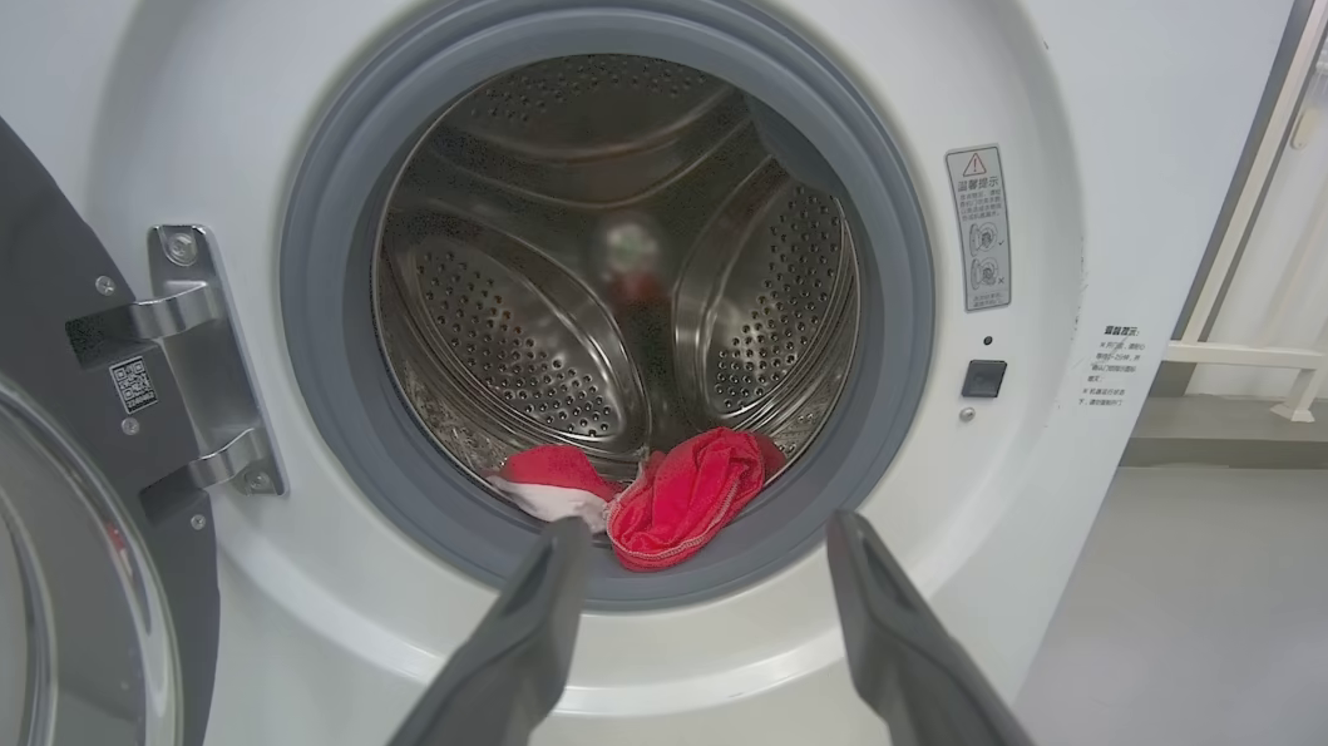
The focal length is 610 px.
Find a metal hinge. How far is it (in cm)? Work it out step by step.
Position in the image: (181, 319)
Edge pixels: (154, 227), (229, 481)
Size in pixels = √((229 − 154)² + (481 − 227)²) = 265 px
True size ≈ 11.9 cm
Distance from the camera = focal length × true size / size in pixels = 610 × 11.9 / 265 = 27.4 cm
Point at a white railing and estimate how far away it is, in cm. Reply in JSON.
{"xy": [1267, 341], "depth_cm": 134.1}
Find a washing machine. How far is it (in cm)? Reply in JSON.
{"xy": [347, 243], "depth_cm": 26.9}
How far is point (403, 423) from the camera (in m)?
0.356
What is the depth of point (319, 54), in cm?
23.3
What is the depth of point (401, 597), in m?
0.366
